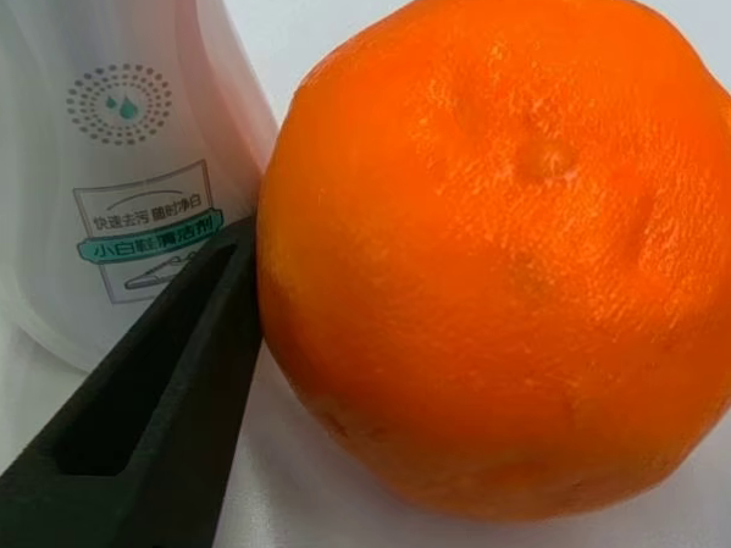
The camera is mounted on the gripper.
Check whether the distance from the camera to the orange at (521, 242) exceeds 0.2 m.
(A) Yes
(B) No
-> (B) No
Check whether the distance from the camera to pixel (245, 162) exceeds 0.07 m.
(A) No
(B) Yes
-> (B) Yes
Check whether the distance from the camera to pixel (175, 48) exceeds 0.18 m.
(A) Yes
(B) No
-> (B) No
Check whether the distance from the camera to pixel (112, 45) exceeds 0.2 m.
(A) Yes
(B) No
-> (B) No
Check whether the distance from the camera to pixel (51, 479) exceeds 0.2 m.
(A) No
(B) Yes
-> (A) No
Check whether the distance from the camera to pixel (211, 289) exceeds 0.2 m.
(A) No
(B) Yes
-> (A) No
